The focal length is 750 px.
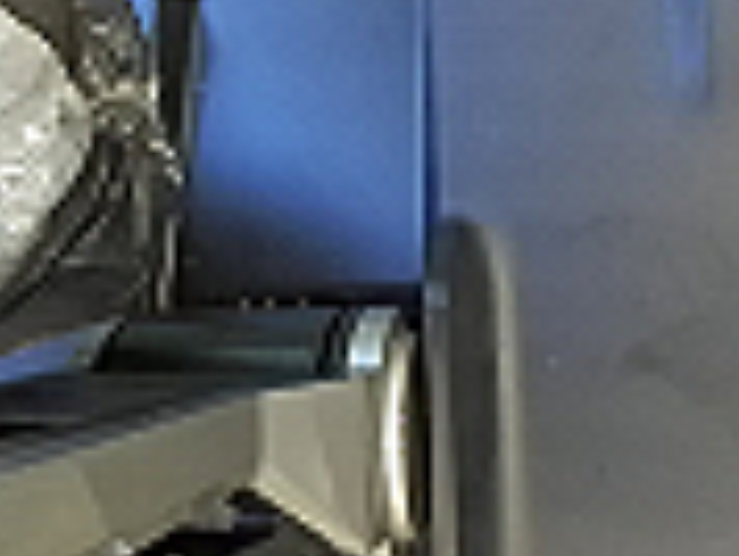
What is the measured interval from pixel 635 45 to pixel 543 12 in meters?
0.052

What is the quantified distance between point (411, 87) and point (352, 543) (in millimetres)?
256

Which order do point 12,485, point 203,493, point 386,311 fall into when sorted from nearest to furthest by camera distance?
1. point 12,485
2. point 203,493
3. point 386,311

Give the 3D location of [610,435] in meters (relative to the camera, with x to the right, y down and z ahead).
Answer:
(0.117, 0.077, 0.381)

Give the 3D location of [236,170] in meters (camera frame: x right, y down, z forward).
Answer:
(-0.086, -0.070, 0.478)

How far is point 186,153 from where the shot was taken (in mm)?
498

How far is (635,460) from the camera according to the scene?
37.8 centimetres

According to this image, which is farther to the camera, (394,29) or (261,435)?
(394,29)

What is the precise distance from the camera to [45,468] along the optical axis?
0.544ft

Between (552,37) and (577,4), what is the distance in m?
0.022

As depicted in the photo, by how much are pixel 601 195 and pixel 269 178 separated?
19.6cm

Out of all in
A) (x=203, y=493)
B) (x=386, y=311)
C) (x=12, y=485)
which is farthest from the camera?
(x=386, y=311)

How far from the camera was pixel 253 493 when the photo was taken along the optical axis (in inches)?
10.33

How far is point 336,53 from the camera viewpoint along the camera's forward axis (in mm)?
463

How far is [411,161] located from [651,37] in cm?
14.0

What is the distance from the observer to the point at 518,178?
40.7 centimetres

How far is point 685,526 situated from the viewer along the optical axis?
0.370 meters

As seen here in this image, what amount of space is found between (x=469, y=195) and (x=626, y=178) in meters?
0.080

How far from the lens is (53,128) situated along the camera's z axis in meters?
0.286

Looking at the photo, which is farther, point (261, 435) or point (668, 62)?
point (668, 62)

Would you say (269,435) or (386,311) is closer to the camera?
(269,435)

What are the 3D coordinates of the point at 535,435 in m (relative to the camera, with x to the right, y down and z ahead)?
(0.082, 0.079, 0.386)

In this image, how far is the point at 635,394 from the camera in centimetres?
38.3
